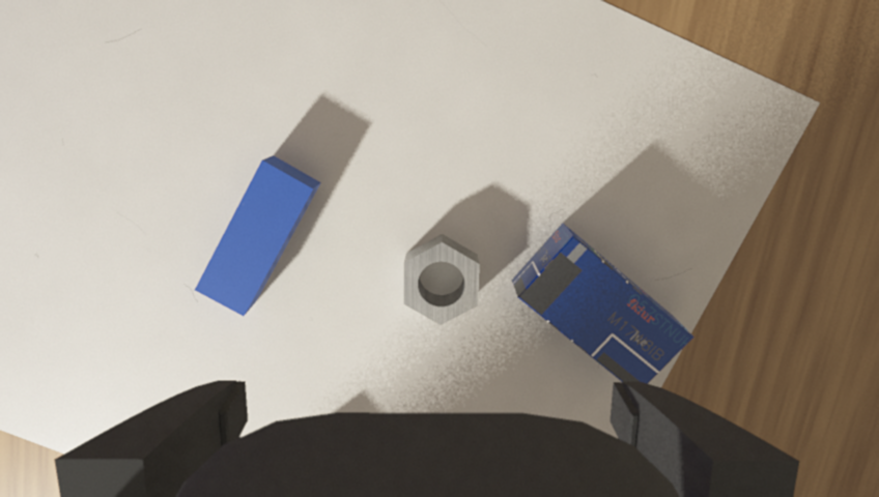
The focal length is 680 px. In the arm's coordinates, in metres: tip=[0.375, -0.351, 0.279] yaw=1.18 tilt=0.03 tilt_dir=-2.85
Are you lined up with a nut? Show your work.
Nut: at (436, 302)
Going straight down, the gripper lands at: (438, 226)
Error right in the image ≈ -0.001 m
Error up in the image ≈ -0.038 m
Image right, in the arm's axes = (cos(yaw), sin(yaw)) = (cos(1.18), sin(1.18)) = (0.381, 0.925)
Image up, in the arm's axes = (-sin(yaw), cos(yaw)) = (-0.925, 0.381)
Move = error right * image right + error up * image up = -0.001 * (0.381, 0.925) + (-0.038) * (-0.925, 0.381) = (0.035, -0.015) m
New position = tip + move = (0.375, -0.351) + (0.035, -0.015) = (0.410, -0.366) m
Length of the move = sqrt(0.035^2 + (-0.015)^2) = 0.038 m
Lined up (within 0.02 m)? 0.038 >= 0.02, so no
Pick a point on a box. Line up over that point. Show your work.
Box: at (599, 308)
Going straight down, the gripper lands at: (438, 226)
Error right in the image ≈ 0.081 m
Error up in the image ≈ -0.034 m
Image right, in the arm's axes = (cos(yaw), sin(yaw)) = (cos(1.18), sin(1.18)) = (0.381, 0.925)
Image up, in the arm's axes = (-sin(yaw), cos(yaw)) = (-0.925, 0.381)
Move = error right * image right + error up * image up = 0.081 * (0.381, 0.925) + (-0.034) * (-0.925, 0.381) = (0.062, 0.062) m
New position = tip + move = (0.375, -0.351) + (0.062, 0.062) = (0.437, -0.289) m
Length of the move = sqrt(0.062^2 + 0.062^2) = 0.088 m
Lined up before moving (within 0.02 m)? 0.088 >= 0.02, so no
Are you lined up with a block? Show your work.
Block: at (257, 235)
Going straight down, the gripper lands at: (438, 226)
Error right in the image ≈ -0.090 m
Error up in the image ≈ -0.001 m
Image right, in the arm's axes = (cos(yaw), sin(yaw)) = (cos(1.18), sin(1.18)) = (0.381, 0.925)
Image up, in the arm's axes = (-sin(yaw), cos(yaw)) = (-0.925, 0.381)
Move = error right * image right + error up * image up = -0.090 * (0.381, 0.925) + (-0.001) * (-0.925, 0.381) = (-0.033, -0.084) m
New position = tip + move = (0.375, -0.351) + (-0.033, -0.084) = (0.342, -0.435) m
Length of the move = sqrt((-0.033)^2 + (-0.084)^2) = 0.090 m
Lined up (within 0.02 m)? 0.090 >= 0.02, so no
